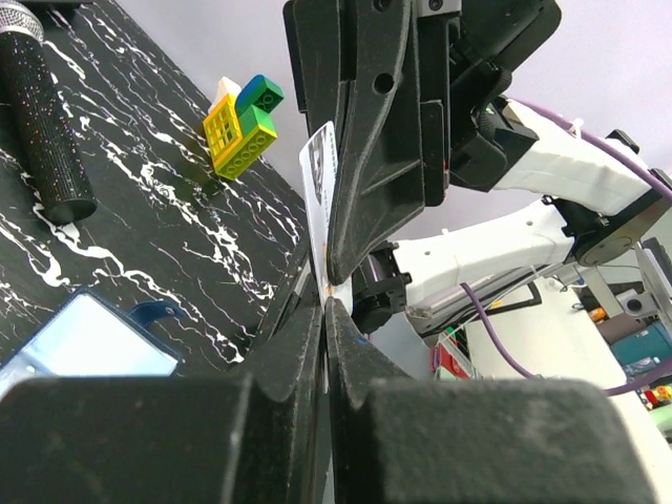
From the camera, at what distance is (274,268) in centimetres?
55.7

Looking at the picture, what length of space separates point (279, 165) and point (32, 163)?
16.75 inches

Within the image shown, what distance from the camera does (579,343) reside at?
104.44 inches

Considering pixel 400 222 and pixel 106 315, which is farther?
pixel 106 315

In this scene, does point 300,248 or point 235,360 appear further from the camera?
point 300,248

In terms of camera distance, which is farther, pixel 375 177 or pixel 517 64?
pixel 517 64

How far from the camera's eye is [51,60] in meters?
0.448

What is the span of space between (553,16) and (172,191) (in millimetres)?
405

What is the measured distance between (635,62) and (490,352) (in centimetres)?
302.4

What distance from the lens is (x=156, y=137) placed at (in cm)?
51.6

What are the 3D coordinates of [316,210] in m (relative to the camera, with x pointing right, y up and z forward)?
(-0.004, 0.016, 0.144)

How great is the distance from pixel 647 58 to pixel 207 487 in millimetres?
766

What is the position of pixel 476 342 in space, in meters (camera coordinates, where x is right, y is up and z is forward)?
(1.236, -0.731, 3.429)

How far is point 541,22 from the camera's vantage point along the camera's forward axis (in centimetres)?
23.9

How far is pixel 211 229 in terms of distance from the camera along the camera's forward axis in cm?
50.1

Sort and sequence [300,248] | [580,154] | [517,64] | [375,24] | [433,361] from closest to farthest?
[375,24], [517,64], [580,154], [300,248], [433,361]

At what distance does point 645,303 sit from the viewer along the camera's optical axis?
28.60 inches

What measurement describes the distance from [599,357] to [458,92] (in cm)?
288.0

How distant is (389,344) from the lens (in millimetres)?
690

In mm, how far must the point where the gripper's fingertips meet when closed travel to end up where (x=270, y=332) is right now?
344

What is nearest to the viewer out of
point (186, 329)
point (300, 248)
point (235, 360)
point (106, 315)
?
point (106, 315)

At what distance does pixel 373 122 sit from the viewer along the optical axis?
0.162 m

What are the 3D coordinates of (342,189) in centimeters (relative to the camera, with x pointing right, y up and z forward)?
(0.5, 2.5, 15.4)

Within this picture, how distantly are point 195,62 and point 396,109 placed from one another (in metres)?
0.600

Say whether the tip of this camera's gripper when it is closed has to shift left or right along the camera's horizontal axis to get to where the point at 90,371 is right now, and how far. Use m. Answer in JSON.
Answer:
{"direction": "left", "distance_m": 0.169}

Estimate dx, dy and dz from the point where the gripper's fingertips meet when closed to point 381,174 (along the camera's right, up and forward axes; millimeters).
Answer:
(25, 53, 31)

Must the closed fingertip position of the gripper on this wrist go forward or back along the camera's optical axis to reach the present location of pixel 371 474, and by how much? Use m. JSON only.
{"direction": "back", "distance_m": 0.112}
